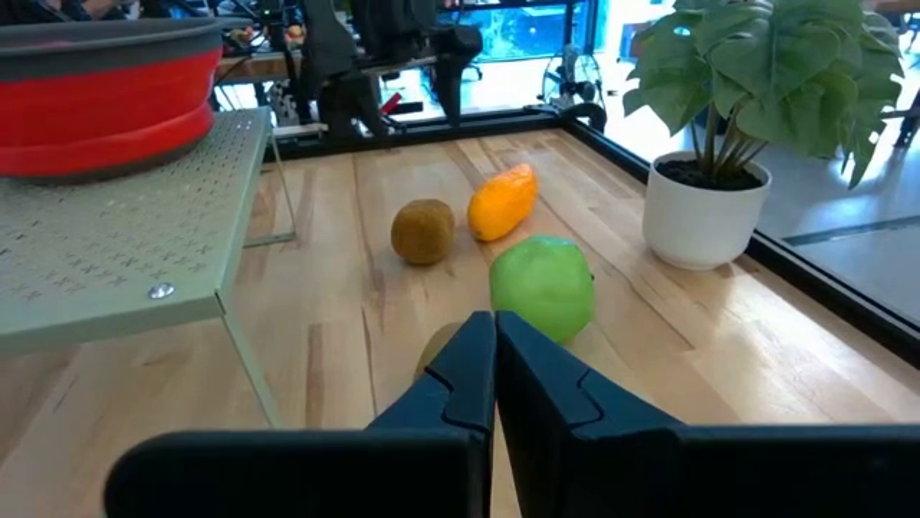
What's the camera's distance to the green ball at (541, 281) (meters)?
0.309 meters
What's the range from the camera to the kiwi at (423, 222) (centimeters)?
42.3 centimeters
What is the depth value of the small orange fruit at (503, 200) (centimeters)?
46.6 centimeters
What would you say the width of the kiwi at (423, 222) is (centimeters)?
5.7 centimeters
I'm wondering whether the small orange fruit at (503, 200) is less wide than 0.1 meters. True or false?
True
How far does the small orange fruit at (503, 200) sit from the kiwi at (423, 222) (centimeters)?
9.2 centimeters
